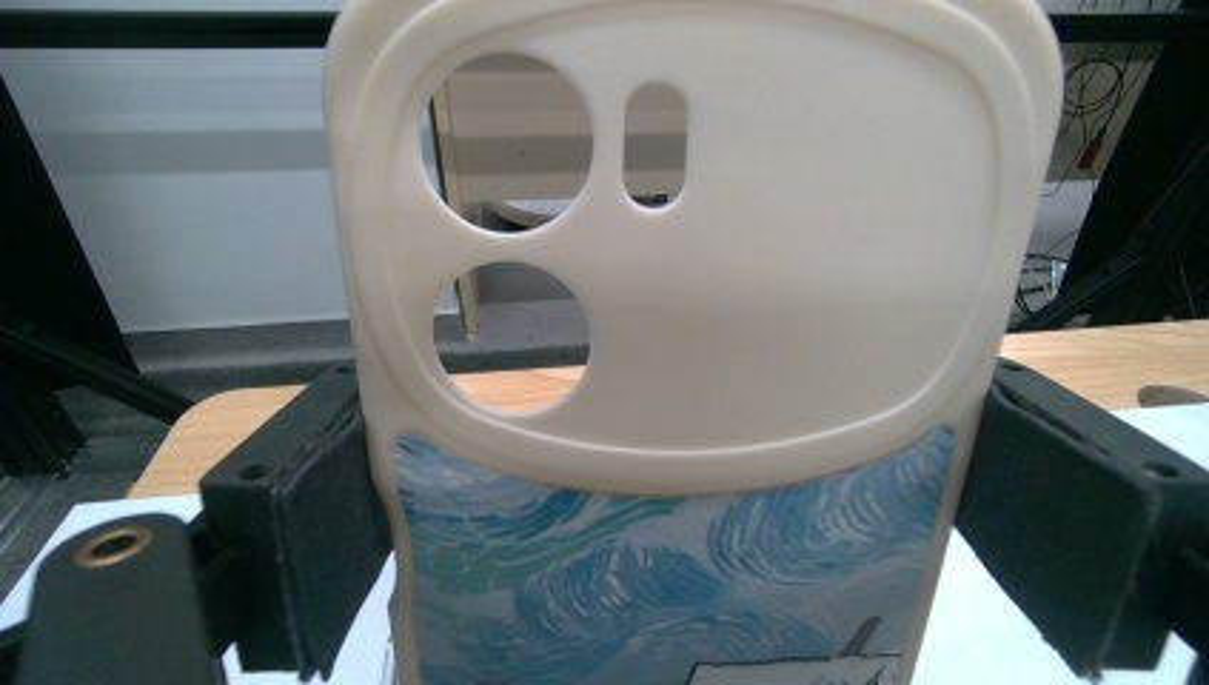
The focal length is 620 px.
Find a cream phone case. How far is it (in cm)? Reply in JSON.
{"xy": [682, 315], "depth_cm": 7.0}
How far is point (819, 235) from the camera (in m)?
0.067
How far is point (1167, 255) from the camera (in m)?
1.150
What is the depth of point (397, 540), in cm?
7.9
